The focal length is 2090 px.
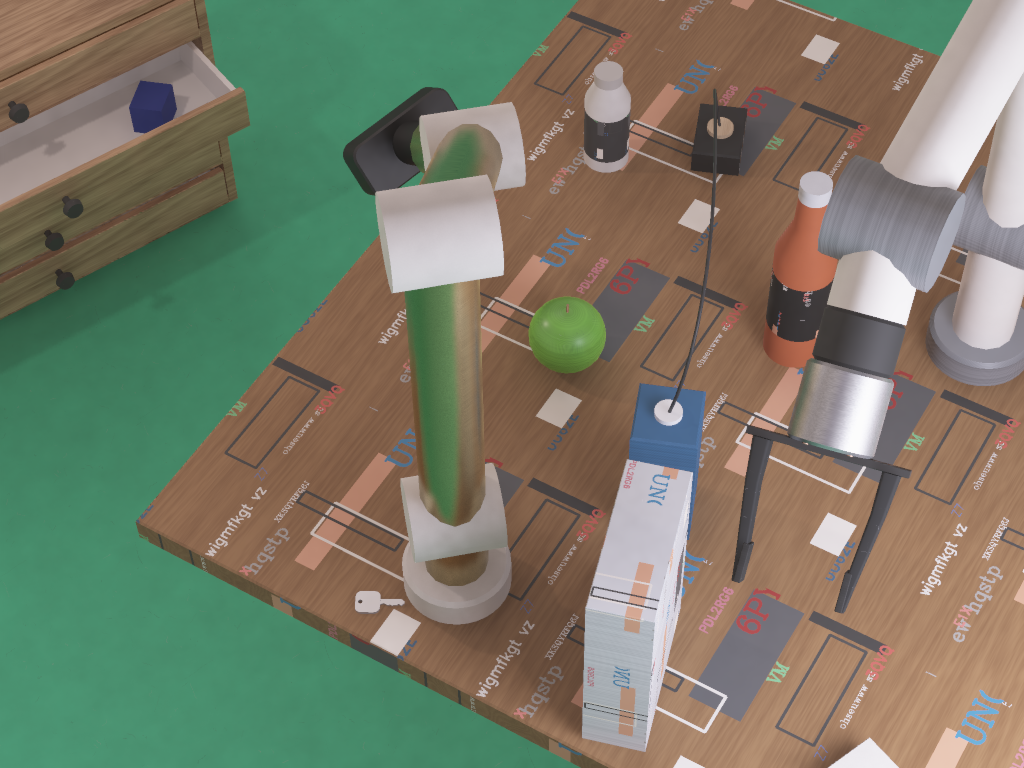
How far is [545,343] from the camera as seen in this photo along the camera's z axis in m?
2.015

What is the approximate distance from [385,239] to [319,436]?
0.554 m

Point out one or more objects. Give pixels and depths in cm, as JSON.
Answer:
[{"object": "box", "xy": [635, 604], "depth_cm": 164.3}, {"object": "bottle", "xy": [799, 278], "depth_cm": 195.7}]

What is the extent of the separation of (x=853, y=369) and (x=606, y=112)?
70.3 cm

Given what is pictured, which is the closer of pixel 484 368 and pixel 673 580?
pixel 673 580

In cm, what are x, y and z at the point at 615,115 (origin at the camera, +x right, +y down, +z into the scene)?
(10.7, -27.8, 216.3)

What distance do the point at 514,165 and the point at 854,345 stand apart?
1.361 feet

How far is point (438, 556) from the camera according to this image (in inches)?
71.26

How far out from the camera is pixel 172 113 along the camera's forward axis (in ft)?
9.568

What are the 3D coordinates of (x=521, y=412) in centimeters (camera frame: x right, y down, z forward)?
(0.9, 2.8, 203.0)

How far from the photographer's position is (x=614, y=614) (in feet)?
5.378

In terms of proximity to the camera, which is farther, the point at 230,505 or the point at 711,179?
the point at 711,179

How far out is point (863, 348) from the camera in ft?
5.002

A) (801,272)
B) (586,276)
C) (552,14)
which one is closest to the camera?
(801,272)

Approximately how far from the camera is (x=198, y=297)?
3.075m

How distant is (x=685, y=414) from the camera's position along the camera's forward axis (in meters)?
1.842

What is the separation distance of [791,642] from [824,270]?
351 millimetres

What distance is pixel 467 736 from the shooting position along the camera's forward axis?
8.594 ft
